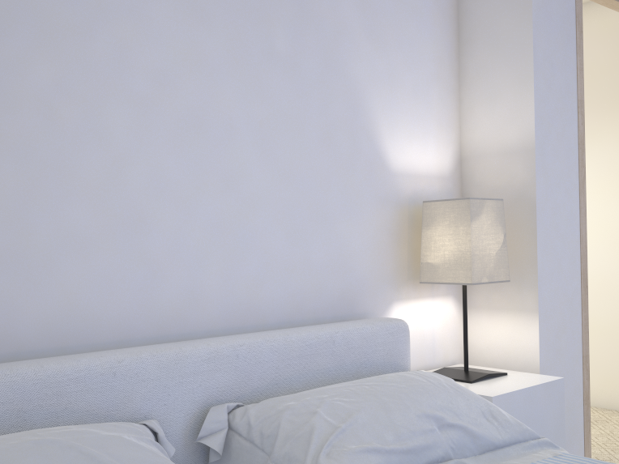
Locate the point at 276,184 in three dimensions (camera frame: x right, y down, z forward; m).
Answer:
(-0.10, -0.14, 2.08)

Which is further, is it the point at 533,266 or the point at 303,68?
the point at 533,266

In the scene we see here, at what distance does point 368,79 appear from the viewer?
7.71 feet

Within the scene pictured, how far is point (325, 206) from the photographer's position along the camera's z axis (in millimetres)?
2203

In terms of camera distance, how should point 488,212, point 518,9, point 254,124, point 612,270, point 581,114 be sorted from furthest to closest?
point 612,270 > point 581,114 > point 518,9 > point 488,212 > point 254,124

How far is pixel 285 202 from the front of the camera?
2097 millimetres

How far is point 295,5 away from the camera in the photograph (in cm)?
214

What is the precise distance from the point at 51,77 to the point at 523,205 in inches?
62.7

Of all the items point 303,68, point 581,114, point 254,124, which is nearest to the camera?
point 254,124

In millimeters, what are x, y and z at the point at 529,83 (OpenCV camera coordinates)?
(743, -501, 2467)

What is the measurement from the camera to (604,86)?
444cm

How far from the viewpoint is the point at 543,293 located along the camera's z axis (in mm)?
2464

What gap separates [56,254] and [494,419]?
46.1 inches

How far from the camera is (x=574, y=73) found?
8.66 feet

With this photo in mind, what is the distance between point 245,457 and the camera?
1.64 meters

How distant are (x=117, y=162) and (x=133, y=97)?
6.7 inches

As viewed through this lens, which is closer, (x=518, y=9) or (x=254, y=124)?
(x=254, y=124)

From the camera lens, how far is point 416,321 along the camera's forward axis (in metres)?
2.47

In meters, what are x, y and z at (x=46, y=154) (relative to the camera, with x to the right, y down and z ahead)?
(-0.60, -0.18, 1.62)

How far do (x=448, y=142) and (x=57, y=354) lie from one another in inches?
62.7

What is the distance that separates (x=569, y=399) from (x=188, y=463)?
1518mm

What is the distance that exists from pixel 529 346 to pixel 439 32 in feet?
3.78

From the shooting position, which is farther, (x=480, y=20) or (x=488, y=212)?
(x=480, y=20)
